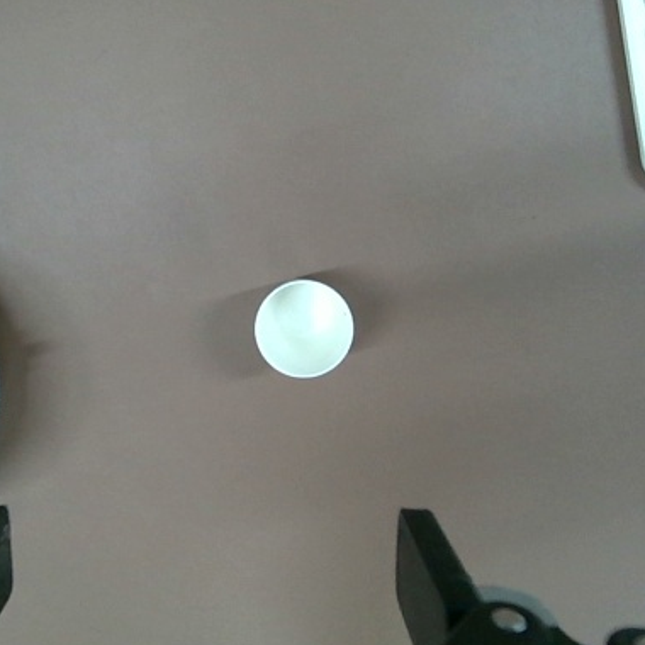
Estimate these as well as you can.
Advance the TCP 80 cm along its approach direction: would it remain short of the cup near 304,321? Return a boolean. False
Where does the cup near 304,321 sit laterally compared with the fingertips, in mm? 57 mm right.
